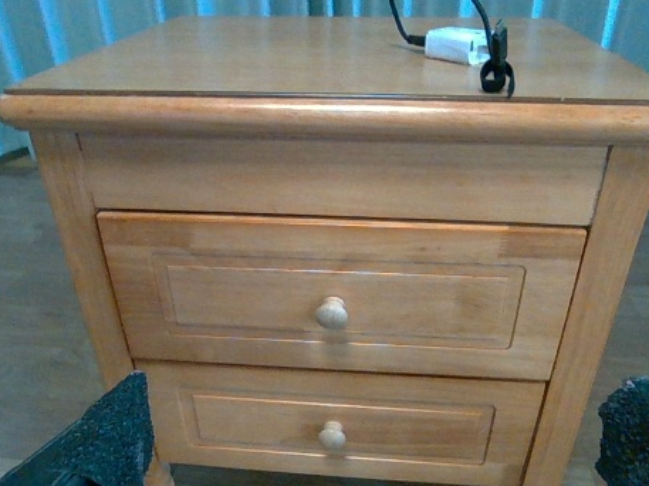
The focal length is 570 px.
**Question:** Check whether the distance from the camera to the shallower drawer at pixel <436, 421> is below 25 centimetres.
**Answer:** nope

**Question:** i need the depth for the round knob at pixel <331, 314>
Answer in centimetres. Leave out the unit.
**Answer:** 44.3

**Question:** If I'm looking through this camera, how far away is the honey-coloured cabinet at pixel <351, 117> in centimetres? Leave out the unit.
**Answer:** 37.9

**Question:** Estimate the camera's range to the white charger plug at pixel <456, 46>. Answer in centimetres. Leave out the unit.
**Answer:** 46.2

